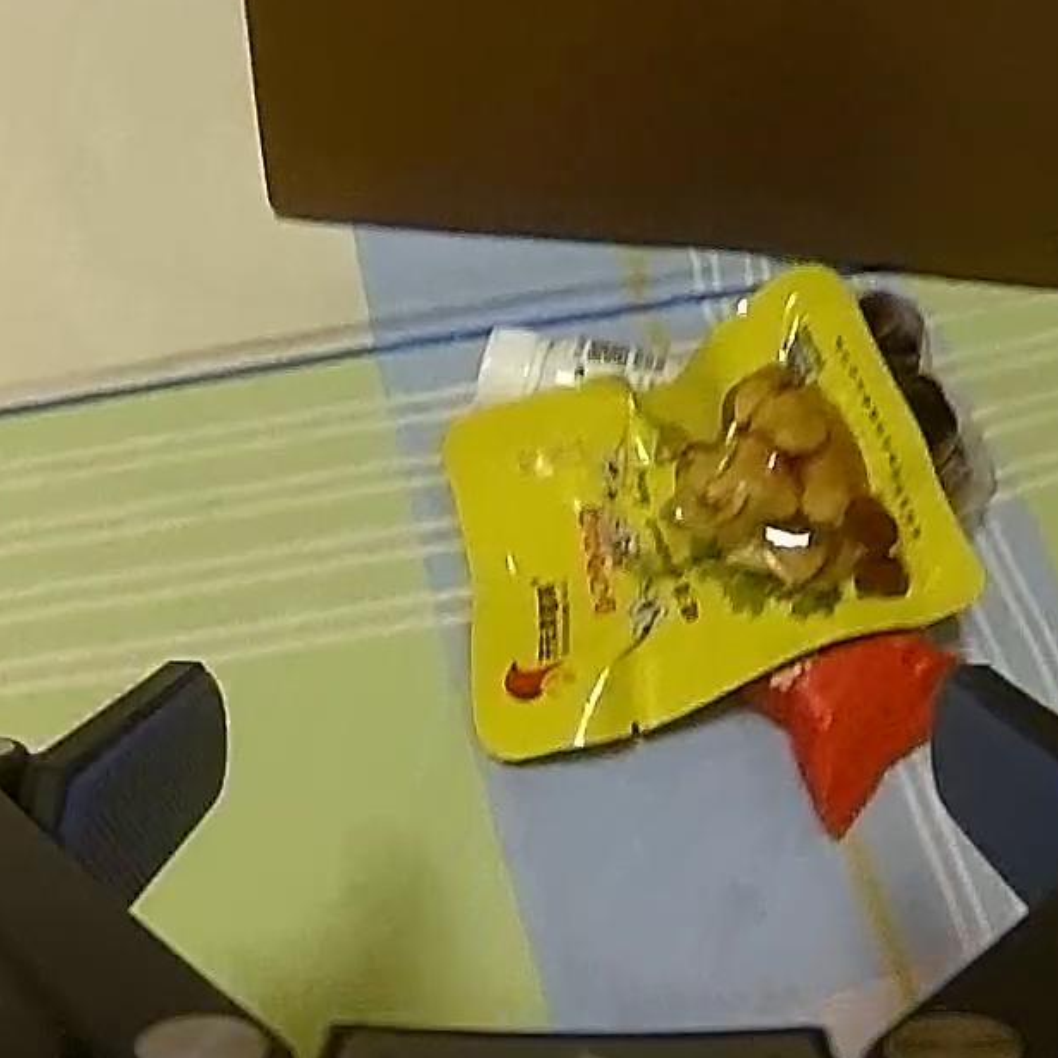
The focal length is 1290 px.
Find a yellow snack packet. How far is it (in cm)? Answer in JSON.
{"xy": [687, 537], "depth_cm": 25.9}
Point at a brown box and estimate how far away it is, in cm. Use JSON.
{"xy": [506, 18], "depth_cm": 27.5}
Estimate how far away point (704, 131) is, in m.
0.30
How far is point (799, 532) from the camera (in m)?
0.26
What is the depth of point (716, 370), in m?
0.27
